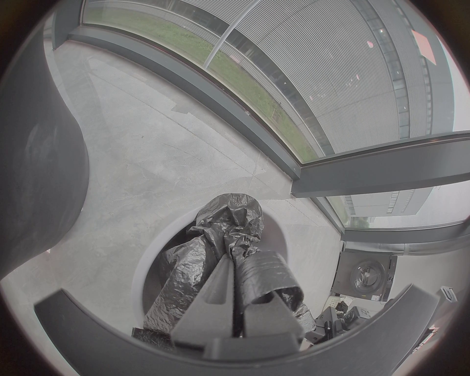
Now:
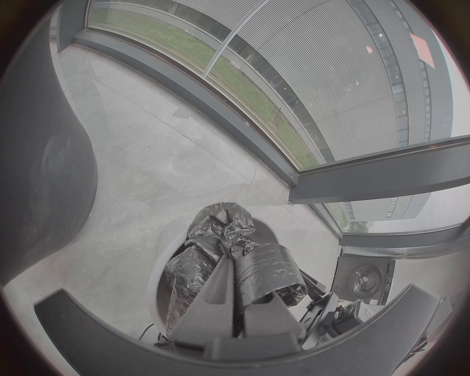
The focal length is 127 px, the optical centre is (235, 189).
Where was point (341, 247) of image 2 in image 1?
[343, 242]
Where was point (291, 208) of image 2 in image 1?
[294, 202]
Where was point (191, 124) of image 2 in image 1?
[187, 113]
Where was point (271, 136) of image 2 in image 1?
[272, 126]
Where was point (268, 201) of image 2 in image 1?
[270, 194]
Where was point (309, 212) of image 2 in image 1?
[311, 206]
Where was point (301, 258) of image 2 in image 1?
[304, 253]
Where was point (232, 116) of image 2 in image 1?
[231, 105]
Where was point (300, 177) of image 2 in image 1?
[303, 170]
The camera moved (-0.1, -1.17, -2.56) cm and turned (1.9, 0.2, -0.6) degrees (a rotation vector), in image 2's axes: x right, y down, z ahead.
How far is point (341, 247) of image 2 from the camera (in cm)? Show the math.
Same point in image 1: (343, 242)
Lens distortion: too large to triangulate
Estimated depth ≈ 144.4 cm
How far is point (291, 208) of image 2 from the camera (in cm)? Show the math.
Same point in image 1: (294, 202)
Lens distortion: small
With the camera's turn undone = (294, 202) rotated by (-1.9, -0.2, 0.6) degrees = (294, 207)
Parallax in x = 294 - 291 = 3 px, too small to triangulate
Estimated depth ≈ 65.6 cm
